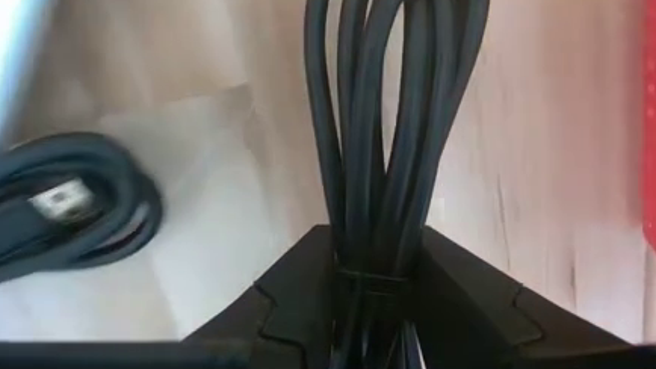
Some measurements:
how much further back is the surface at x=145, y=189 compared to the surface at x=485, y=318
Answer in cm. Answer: about 6.4 centimetres
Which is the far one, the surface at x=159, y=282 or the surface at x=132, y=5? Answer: the surface at x=159, y=282
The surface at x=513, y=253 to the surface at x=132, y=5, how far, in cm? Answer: about 13.4 centimetres
